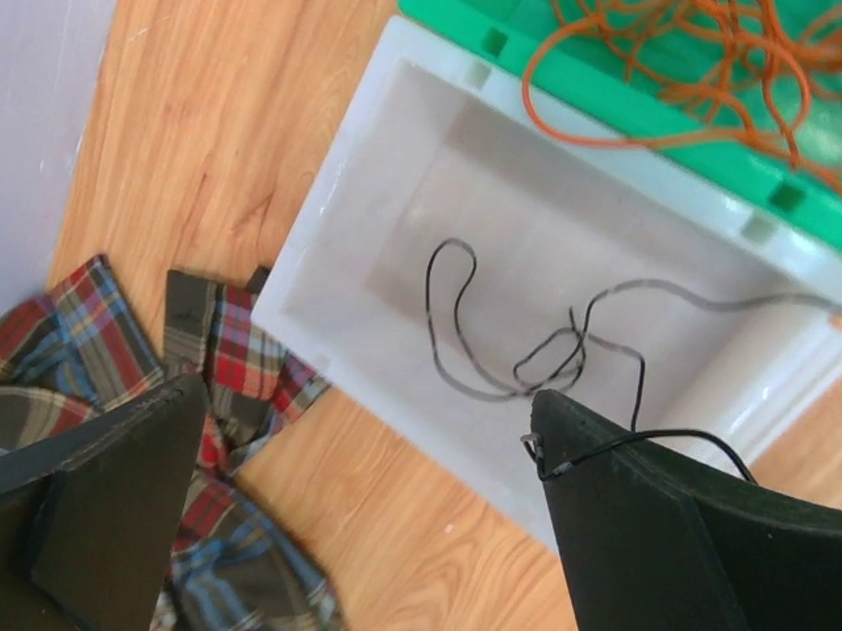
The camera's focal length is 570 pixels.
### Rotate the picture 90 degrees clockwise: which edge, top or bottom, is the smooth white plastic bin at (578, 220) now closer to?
Bottom.

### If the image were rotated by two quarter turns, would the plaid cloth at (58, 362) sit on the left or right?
Right.

